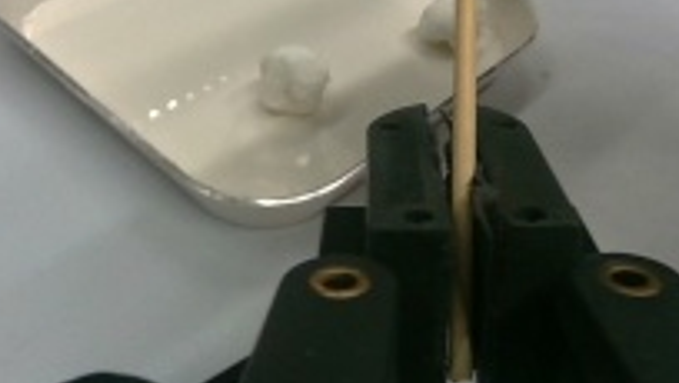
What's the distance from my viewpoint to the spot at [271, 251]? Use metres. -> roughly 0.201 m
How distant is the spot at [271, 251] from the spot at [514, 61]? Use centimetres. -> roughly 12.4 cm
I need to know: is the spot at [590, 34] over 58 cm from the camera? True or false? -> false
